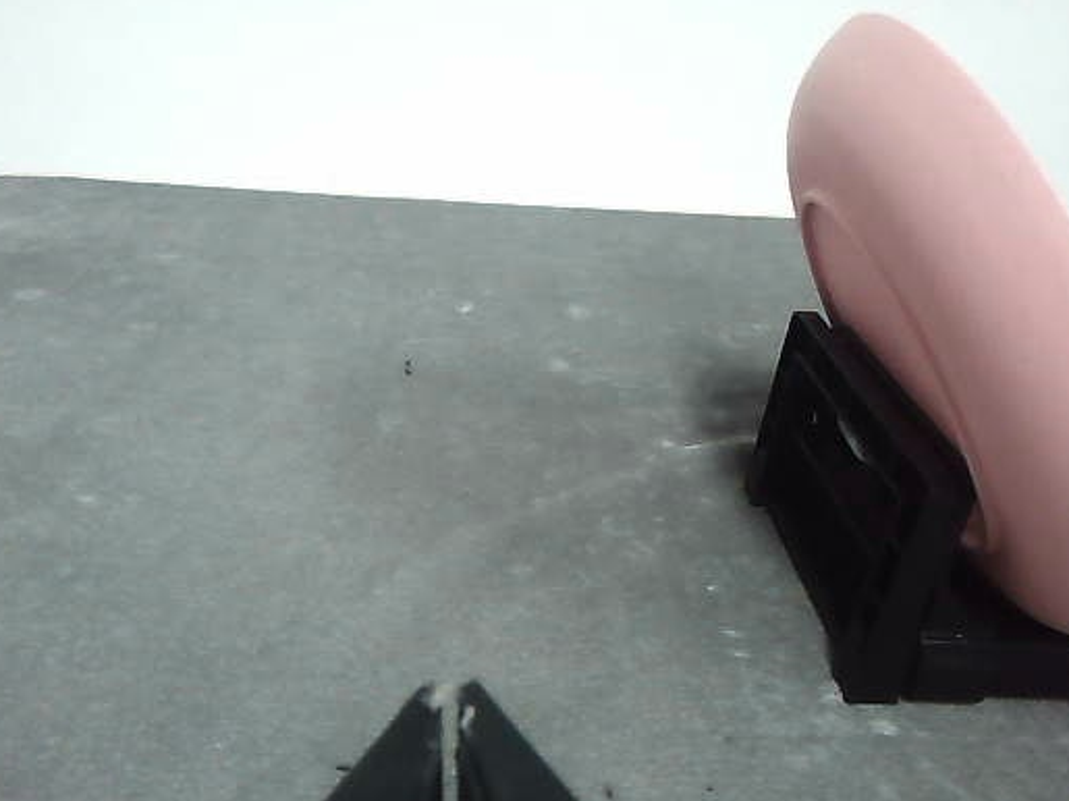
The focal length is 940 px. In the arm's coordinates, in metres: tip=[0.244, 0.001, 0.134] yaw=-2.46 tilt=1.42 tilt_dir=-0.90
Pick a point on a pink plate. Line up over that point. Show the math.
Pink plate: pixel (945, 250)
Where the gripper would land: below the image
Offset right in the image ≈ 0.114 m
Offset up in the image ≈ 0.128 m
Image right, in the arm's axes = (cos(yaw), sin(yaw)) = (cos(-2.46), sin(-2.46)) = (-0.777, -0.630)
Image up, in the arm's axes = (-sin(yaw), cos(yaw)) = (0.630, -0.777)
Move = offset right × image right + offset up × image up = 0.114 × (-0.777, -0.630) + 0.128 × (0.630, -0.777) = (-0.008, -0.171) m
New position = tip + move = (0.244, 0.001) + (-0.008, -0.171) = (0.236, -0.170) m
Distance to move = √((-0.008)² + (-0.171)²) = 0.171 m
Lined up to begin with (within 0.02 m)? 0.171 ≥ 0.02, so no
